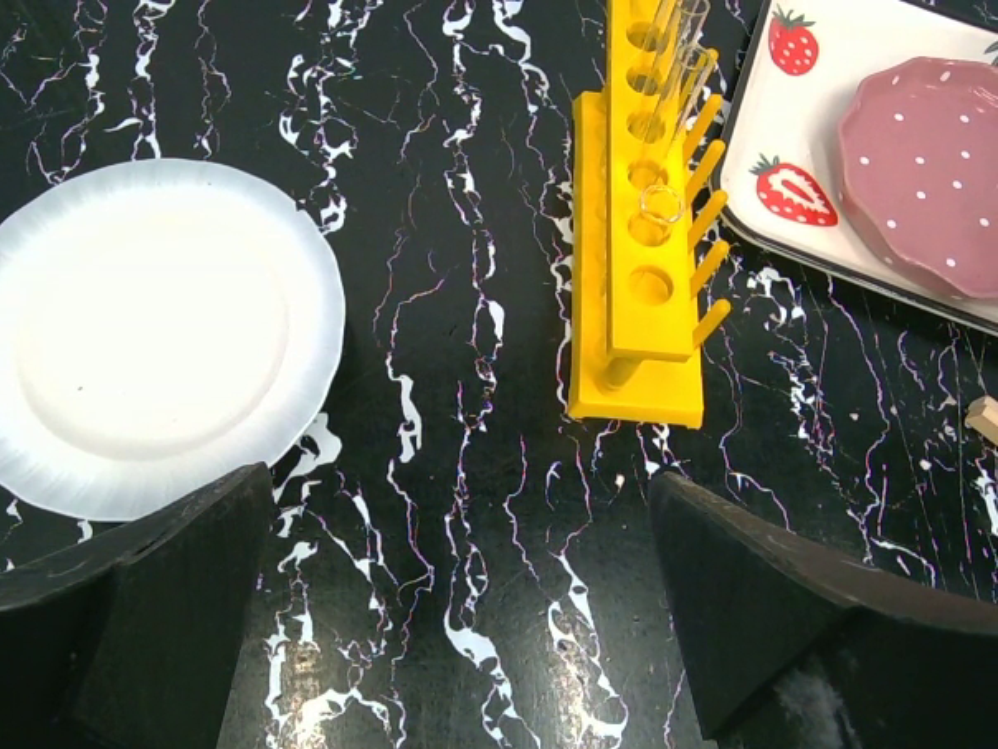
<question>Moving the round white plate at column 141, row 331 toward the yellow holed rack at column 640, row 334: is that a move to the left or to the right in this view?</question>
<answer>Right</answer>
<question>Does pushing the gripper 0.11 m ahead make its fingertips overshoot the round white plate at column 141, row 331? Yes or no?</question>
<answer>No</answer>
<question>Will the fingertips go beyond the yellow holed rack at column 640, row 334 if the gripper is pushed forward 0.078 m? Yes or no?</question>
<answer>No</answer>
